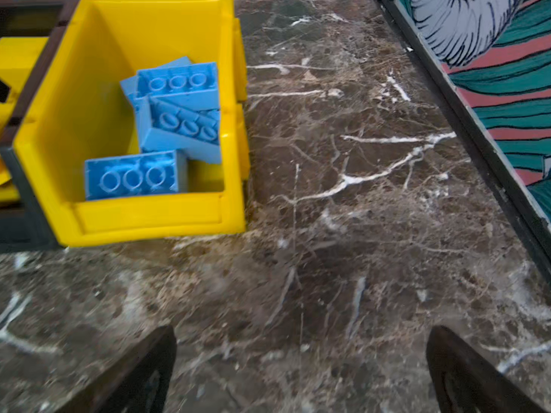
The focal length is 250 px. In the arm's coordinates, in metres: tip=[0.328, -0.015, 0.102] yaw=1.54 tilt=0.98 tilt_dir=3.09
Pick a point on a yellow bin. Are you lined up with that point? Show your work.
Yellow bin: pixel (127, 34)
Going straight down, the gripper lands at: (294, 343)
Error right in the picture ~ -0.145 m
Error up in the picture ~ 0.221 m
Picture right, in the arm's axes = (cos(yaw), sin(yaw)) = (cos(1.54), sin(1.54)) = (0.031, 1.000)
Picture up, in the arm's axes = (-sin(yaw), cos(yaw)) = (-1.000, 0.031)
Move = error right * picture right + error up * picture up = -0.145 * (0.031, 1.000) + 0.221 * (-1.000, 0.031) = (-0.225, -0.138) m
Goal = tip + move = (0.328, -0.015) + (-0.225, -0.138) = (0.103, -0.153) m
Distance to move = sqrt((-0.225)**2 + (-0.138)**2) = 0.264 m
Lined up (within 0.02 m)? 0.264 >= 0.02, so no
